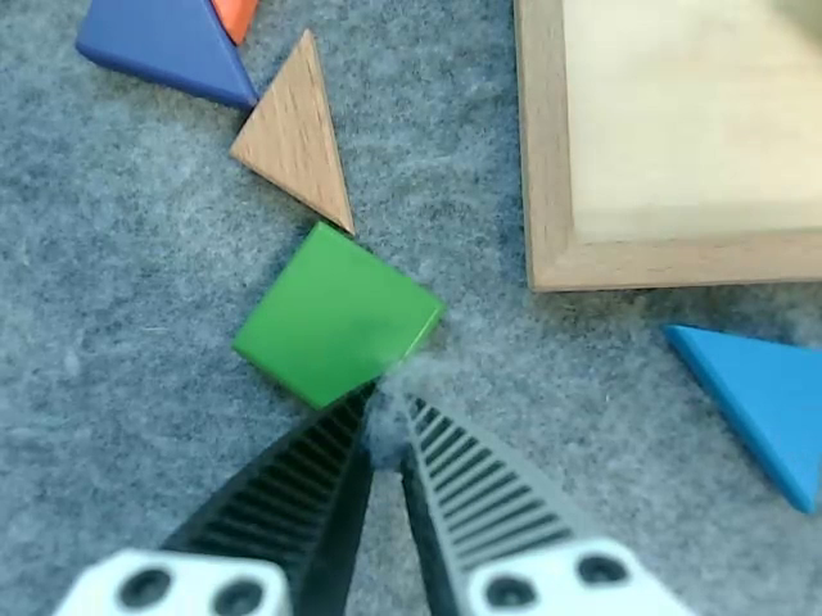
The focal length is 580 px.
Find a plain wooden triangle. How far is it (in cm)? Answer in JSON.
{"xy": [298, 137], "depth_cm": 13.4}
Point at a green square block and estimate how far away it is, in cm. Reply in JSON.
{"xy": [337, 333], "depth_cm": 12.9}
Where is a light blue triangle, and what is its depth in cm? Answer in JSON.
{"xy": [757, 385], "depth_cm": 12.3}
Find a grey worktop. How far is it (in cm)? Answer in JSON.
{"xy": [102, 385], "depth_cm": 14.1}
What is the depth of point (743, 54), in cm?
13.6
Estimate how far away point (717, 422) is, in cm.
13.1
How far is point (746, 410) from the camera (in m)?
0.12
